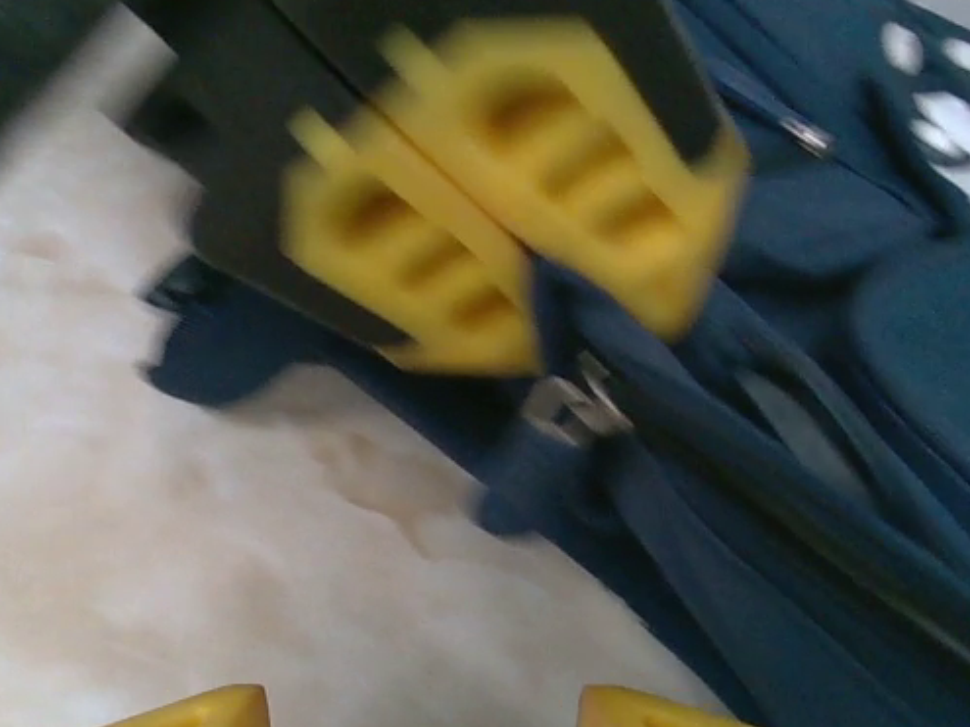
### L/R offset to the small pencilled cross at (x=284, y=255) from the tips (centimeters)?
I can't see the small pencilled cross here.

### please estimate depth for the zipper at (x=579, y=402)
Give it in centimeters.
The depth is 11.1 cm.

